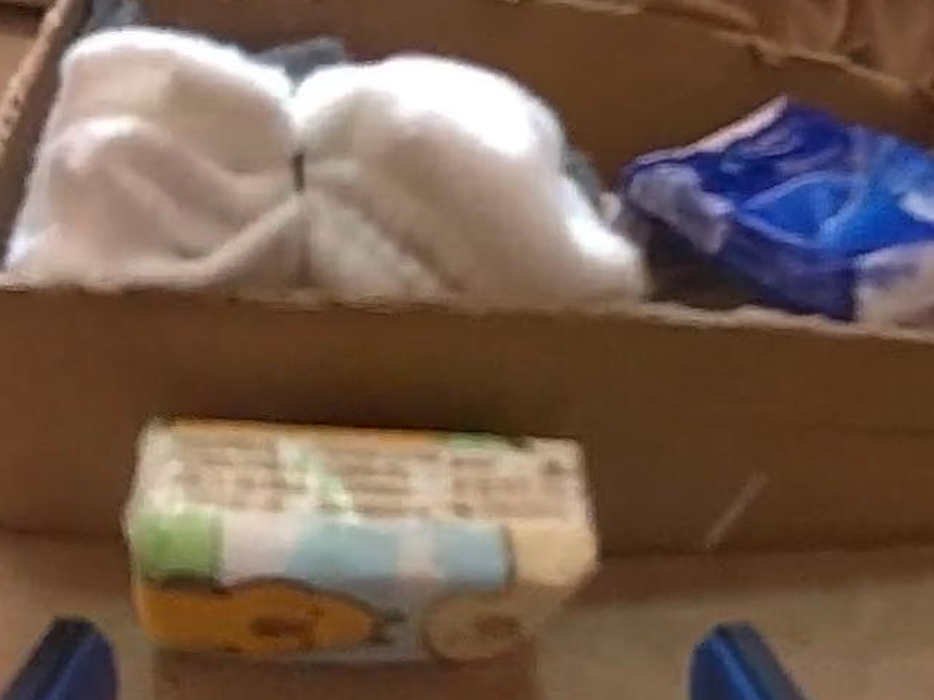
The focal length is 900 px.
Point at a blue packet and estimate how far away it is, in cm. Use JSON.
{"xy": [818, 211], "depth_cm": 15.7}
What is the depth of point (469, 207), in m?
0.115
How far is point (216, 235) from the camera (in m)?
0.111
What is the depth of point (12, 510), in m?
0.148
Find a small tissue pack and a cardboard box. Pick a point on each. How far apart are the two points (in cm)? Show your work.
Small tissue pack: at (367, 546), depth: about 11.7 cm
Cardboard box: at (549, 415), depth: about 13.4 cm
Difference across the image: about 3.2 cm
Depth difference = 13.4 - 11.7 = 1.7 cm
Total distance = sqrt(difference across the image^2 + depth difference^2) = sqrt(3.2^2 + 1.7^2) = 3.6 cm
